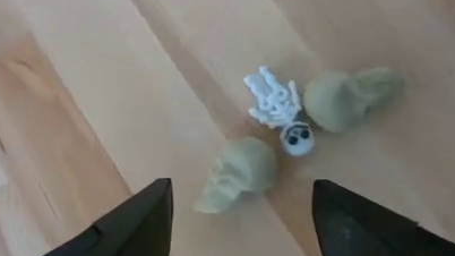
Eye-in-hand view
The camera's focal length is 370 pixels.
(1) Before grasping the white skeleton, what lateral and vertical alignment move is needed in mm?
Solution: right 14 mm, up 19 mm
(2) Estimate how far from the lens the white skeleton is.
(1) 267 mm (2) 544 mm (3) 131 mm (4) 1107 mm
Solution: 3
